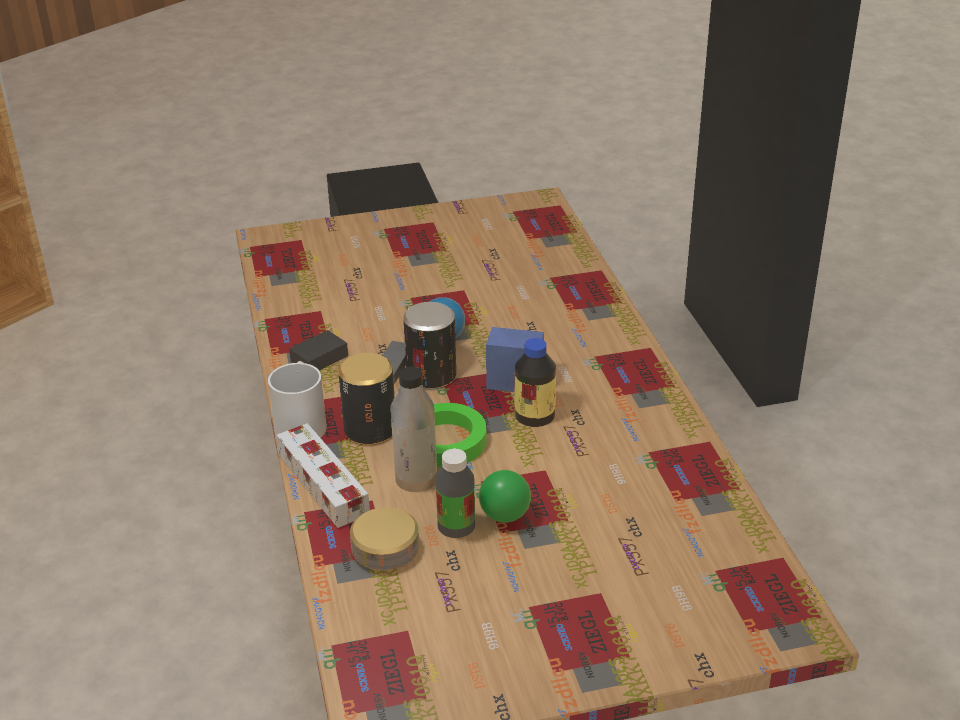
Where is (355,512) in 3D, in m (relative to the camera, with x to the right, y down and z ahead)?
(-0.160, 0.195, 1.652)

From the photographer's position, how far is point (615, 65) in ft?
15.552

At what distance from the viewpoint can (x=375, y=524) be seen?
1602 mm

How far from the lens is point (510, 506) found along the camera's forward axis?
1613 mm

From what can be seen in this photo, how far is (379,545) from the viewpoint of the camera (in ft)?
5.154

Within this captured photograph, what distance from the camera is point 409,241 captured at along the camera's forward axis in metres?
2.246

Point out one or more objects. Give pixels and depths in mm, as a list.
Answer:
- box (320, 350): 1931 mm
- bottle (455, 495): 1590 mm

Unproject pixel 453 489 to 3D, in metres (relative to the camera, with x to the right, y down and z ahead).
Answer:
(-0.033, 0.159, 1.585)

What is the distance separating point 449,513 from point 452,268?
659 millimetres

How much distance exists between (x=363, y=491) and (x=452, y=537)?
0.129 m

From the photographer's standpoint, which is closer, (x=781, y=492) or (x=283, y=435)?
(x=283, y=435)

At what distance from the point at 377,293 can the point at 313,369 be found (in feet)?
1.145

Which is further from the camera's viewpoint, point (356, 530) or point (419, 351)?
point (419, 351)

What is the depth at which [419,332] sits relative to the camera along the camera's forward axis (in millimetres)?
1830

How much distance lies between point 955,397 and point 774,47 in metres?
0.986

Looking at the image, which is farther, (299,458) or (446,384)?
(446,384)

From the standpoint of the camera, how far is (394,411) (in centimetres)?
164.3

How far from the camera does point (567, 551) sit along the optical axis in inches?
63.29
